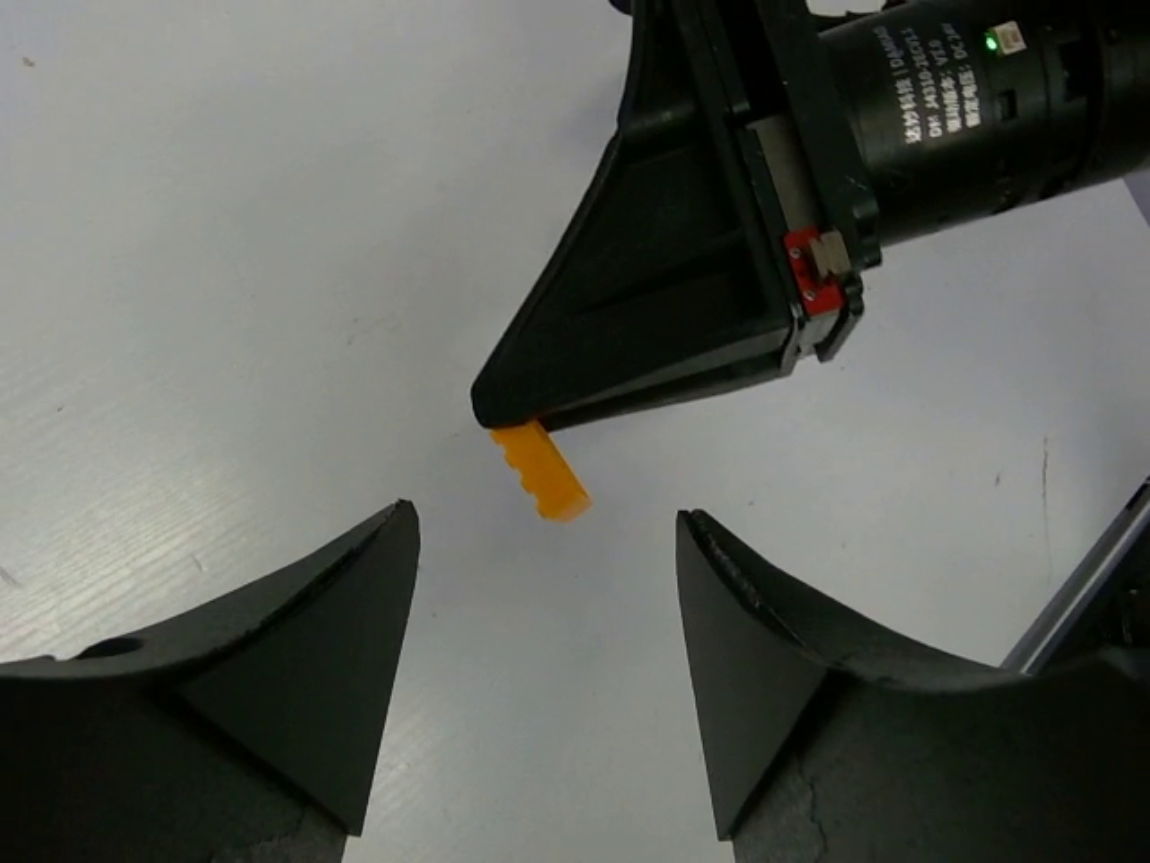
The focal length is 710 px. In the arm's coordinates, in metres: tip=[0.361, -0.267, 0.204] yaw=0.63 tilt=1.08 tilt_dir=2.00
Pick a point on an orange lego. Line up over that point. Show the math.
Orange lego: at (541, 471)
Going straight down, the gripper lands at: (419, 534)
Gap right in the image ≈ 0.009 m
Gap up in the image ≈ 0.014 m
Image right, in the arm's axes = (cos(yaw), sin(yaw)) = (cos(0.63), sin(0.63)) = (0.808, 0.589)
Image up, in the arm's axes = (-sin(yaw), cos(yaw)) = (-0.589, 0.808)
Move = gap right × image right + gap up × image up = 0.009 × (0.808, 0.589) + 0.014 × (-0.589, 0.808) = (-0.001, 0.017) m
New position = tip + move = (0.361, -0.267) + (-0.001, 0.017) = (0.360, -0.250) m
Distance to move = √((-0.001)² + 0.017²) = 0.017 m
Already lined up (within 0.02 m)? 0.017 < 0.02, so yes
